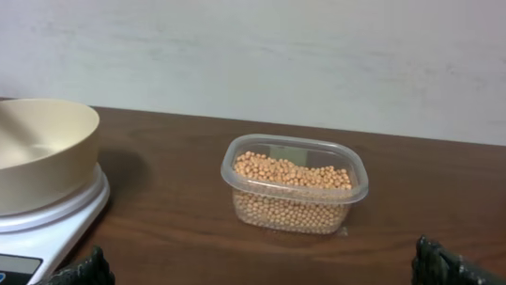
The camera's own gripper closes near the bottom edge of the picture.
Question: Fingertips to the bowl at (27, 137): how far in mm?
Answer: 392

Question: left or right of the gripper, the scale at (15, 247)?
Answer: left

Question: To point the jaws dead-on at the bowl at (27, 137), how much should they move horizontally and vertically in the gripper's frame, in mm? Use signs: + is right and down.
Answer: [-277, 47]

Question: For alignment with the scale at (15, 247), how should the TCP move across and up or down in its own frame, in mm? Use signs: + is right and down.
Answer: [-218, 108]

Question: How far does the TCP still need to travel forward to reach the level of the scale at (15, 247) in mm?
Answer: 145

